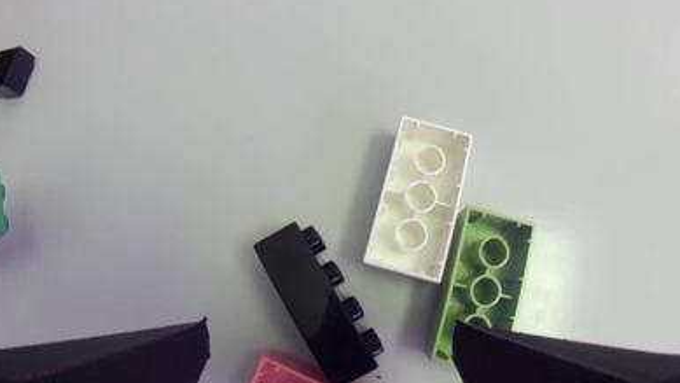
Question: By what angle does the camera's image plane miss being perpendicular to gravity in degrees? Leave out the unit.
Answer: 14

